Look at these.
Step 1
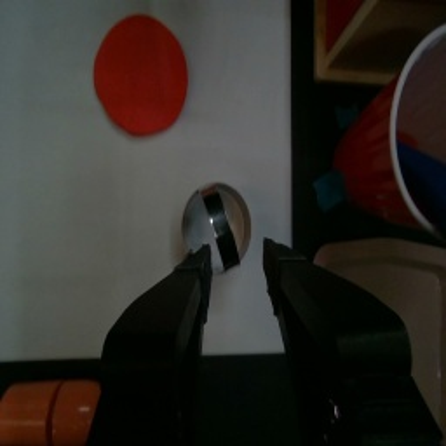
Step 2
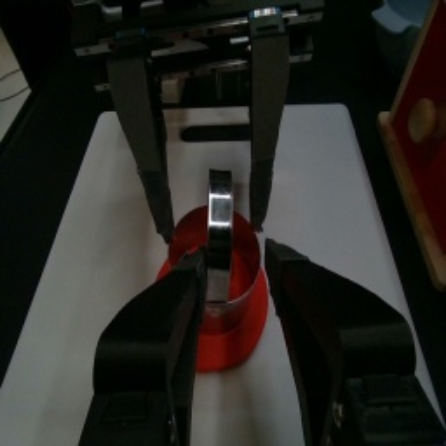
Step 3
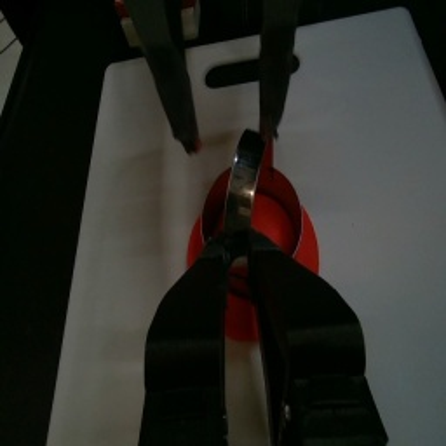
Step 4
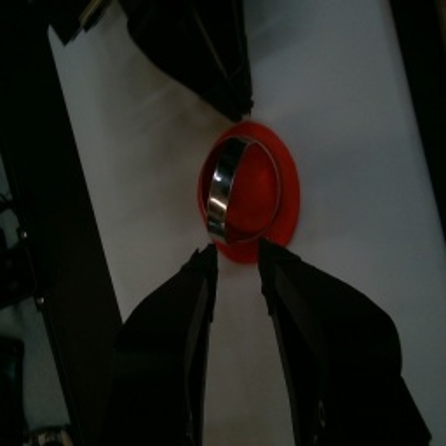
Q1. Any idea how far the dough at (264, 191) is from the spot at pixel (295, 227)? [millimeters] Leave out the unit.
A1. 32

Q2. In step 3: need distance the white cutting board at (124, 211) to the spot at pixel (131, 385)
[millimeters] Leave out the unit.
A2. 83

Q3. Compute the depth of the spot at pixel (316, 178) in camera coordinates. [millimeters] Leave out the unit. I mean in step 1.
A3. 257

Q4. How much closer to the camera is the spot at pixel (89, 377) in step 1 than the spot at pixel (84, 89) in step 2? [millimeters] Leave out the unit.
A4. 107

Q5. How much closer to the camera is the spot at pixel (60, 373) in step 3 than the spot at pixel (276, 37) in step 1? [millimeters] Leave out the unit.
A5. 96

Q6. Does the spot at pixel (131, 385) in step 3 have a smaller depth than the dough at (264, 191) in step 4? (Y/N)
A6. Y

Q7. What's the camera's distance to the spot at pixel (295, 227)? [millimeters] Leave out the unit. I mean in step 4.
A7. 209

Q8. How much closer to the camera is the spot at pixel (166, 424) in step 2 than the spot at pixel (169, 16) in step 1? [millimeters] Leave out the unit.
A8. 179

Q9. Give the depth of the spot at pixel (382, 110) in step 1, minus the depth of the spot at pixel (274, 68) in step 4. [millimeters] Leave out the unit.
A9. -36

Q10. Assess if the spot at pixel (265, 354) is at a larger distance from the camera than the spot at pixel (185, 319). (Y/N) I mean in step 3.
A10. Y

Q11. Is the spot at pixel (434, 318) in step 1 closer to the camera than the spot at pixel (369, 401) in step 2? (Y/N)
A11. N

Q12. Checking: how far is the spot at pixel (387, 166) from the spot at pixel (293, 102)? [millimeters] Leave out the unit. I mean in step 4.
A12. 76

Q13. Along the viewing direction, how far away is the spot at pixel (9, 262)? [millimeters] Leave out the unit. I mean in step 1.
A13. 230

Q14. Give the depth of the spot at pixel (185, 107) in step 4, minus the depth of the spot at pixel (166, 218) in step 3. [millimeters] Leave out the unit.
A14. 52

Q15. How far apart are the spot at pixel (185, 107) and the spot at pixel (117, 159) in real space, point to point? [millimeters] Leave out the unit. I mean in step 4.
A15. 78

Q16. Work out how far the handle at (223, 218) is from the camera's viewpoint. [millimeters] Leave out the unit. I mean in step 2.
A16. 146

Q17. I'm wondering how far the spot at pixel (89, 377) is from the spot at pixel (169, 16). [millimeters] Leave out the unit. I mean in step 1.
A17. 251

